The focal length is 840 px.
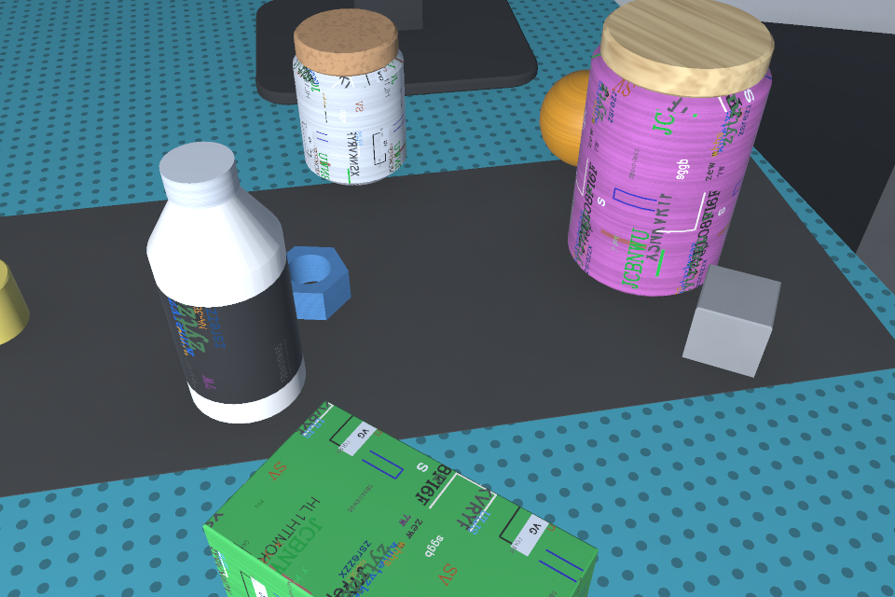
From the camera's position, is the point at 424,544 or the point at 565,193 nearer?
the point at 424,544

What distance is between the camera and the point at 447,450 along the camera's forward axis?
404mm

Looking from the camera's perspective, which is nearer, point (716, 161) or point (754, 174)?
point (716, 161)

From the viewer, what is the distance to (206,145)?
35.2cm

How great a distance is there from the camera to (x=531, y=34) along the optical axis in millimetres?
718

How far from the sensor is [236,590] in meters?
0.315

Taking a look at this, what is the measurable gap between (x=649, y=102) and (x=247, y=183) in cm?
28.1

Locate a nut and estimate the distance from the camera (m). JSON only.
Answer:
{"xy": [323, 292], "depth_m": 0.452}

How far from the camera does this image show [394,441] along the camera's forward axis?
1.040 ft

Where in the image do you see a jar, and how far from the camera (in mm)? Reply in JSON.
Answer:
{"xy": [667, 141], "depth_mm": 405}

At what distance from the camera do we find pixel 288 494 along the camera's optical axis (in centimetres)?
30.0

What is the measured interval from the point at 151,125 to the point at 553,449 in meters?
0.391

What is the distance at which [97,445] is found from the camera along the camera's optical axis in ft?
1.325

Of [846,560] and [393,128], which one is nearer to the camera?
[846,560]

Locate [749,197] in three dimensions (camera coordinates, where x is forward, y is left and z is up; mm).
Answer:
(550, -197, 66)

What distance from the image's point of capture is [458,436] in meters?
0.410

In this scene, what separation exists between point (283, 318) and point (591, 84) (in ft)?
0.635

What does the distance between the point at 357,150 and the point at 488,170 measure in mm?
93

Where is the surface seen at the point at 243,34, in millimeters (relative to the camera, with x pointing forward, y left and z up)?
(716, 173, 225)
